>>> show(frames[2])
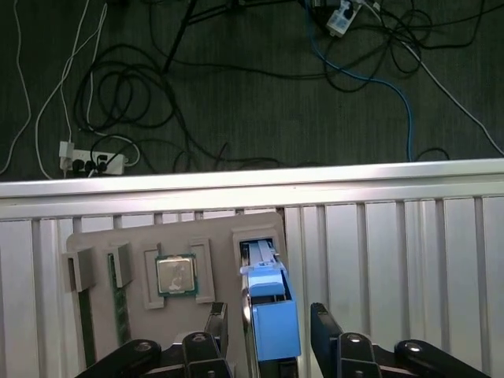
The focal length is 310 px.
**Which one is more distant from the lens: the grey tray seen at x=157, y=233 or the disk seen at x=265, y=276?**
the grey tray

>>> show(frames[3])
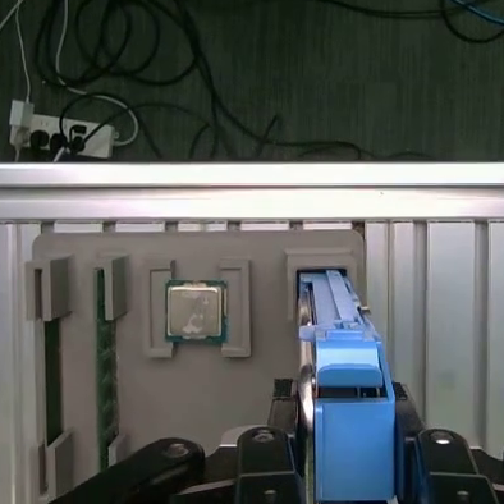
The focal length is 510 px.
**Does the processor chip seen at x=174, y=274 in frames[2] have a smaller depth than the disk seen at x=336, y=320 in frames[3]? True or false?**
false

